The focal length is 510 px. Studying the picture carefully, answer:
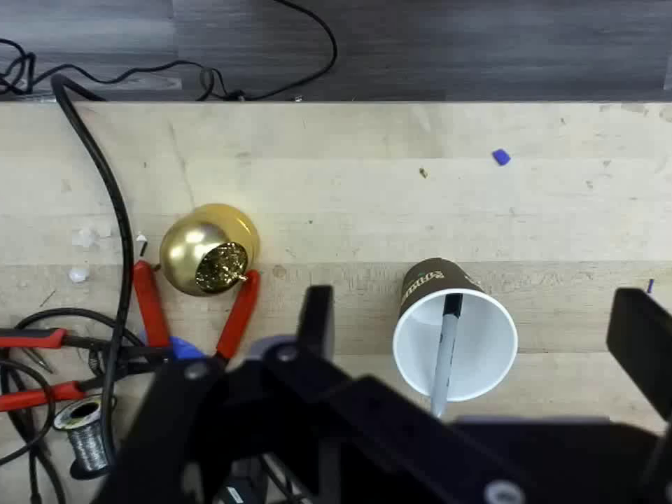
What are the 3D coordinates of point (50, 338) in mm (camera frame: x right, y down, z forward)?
(-247, 75, 470)

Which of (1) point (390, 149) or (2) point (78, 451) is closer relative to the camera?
(1) point (390, 149)

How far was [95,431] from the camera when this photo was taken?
0.474 metres

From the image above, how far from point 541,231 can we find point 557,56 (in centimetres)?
94.4

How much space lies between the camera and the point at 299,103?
1.367ft

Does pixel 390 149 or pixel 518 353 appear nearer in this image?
pixel 390 149

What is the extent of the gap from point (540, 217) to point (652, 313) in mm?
318

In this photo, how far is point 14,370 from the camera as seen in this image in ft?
1.643

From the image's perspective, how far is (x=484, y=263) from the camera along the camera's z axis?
44.9cm

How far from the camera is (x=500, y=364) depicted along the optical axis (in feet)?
1.210

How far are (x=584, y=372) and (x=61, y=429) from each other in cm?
47.7

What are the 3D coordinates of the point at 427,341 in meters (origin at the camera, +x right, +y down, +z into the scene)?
(0.078, 0.077, 0.435)

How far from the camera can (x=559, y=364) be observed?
47.7cm

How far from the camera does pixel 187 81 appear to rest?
49.73 inches

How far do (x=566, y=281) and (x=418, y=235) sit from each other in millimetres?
143

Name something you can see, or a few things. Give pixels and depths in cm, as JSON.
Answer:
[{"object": "table", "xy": [626, 182], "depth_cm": 41.9}]

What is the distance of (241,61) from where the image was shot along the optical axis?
1.242 meters

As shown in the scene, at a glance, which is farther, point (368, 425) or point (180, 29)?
point (180, 29)
